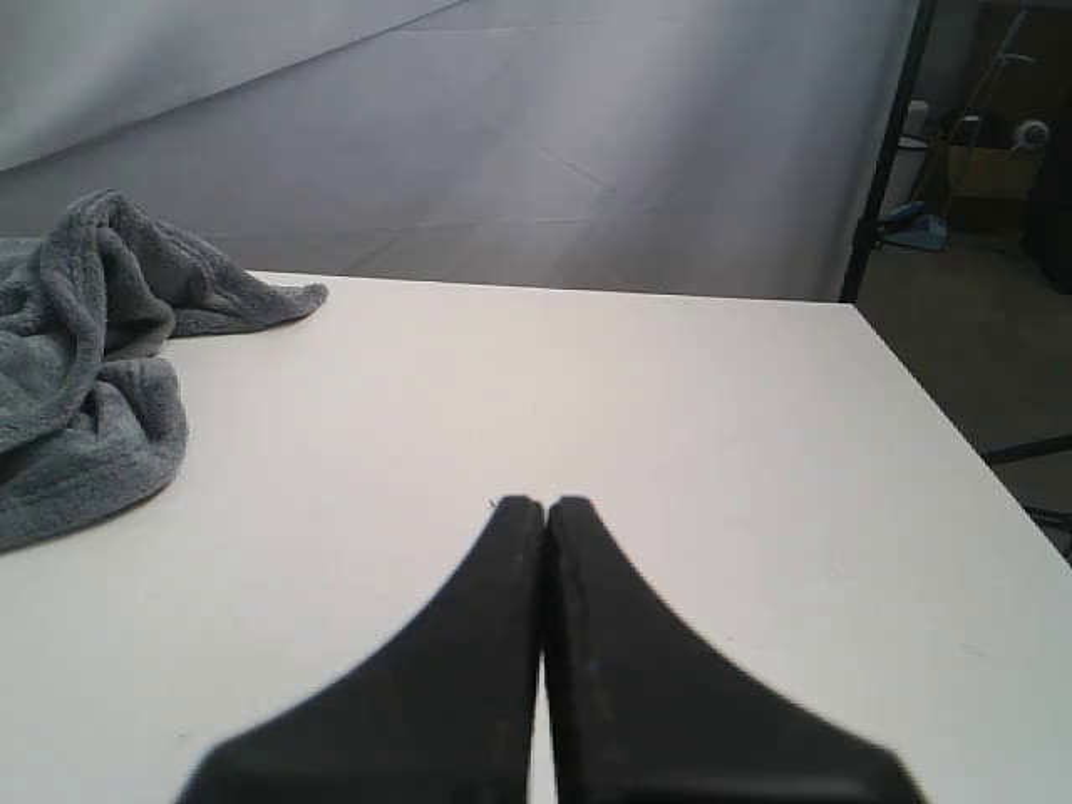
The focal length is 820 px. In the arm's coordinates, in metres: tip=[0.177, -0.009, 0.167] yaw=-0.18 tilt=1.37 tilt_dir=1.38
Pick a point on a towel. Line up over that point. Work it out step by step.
Towel: pixel (94, 293)
Where the gripper would land: below the picture
Gap right in the picture ≈ -0.211 m
Gap up in the picture ≈ 0.291 m
Picture right, in the arm's axes = (cos(yaw), sin(yaw)) = (cos(-0.18), sin(-0.18)) = (0.984, -0.179)
Picture up, in the arm's axes = (-sin(yaw), cos(yaw)) = (0.179, 0.984)
Move = gap right × picture right + gap up × picture up = -0.211 × (0.984, -0.179) + 0.291 × (0.179, 0.984) = (-0.156, 0.324) m
New position = tip + move = (0.177, -0.009) + (-0.156, 0.324) = (0.021, 0.315) m
Length of the move = √((-0.156)² + 0.324²) = 0.360 m
Lined up to begin with (within 0.02 m)? 0.360 ≥ 0.02, so no
